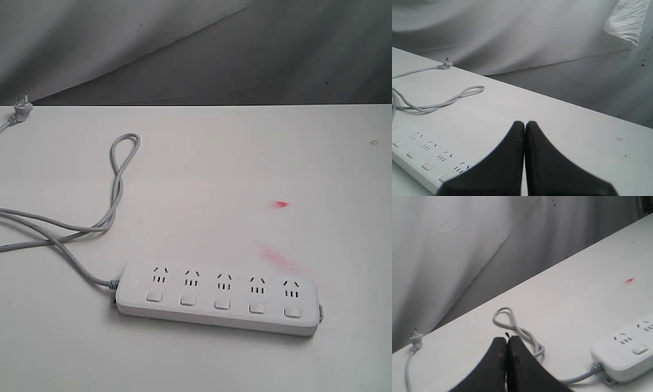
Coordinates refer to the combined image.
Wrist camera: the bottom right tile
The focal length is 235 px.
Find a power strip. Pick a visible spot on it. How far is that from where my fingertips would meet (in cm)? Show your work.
Where the fingertips would meet: at (508, 362), depth ~ 12.0 cm
Power strip: at (634, 356), depth ~ 30.6 cm
Ahead = object depth - fingertip depth = 30.6 - 12.0 = 18.6 cm
Right of the fingertips ~ 16.6 cm
Down from the fingertips ~ 4.0 cm
Total distance = sqrt(ahead**2 + right**2 + down**2) = sqrt(18.6**2 + 16.6**2 + 4.0**2) = 25.2 cm
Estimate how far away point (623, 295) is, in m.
0.495
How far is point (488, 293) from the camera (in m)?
1.062
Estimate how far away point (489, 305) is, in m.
0.725
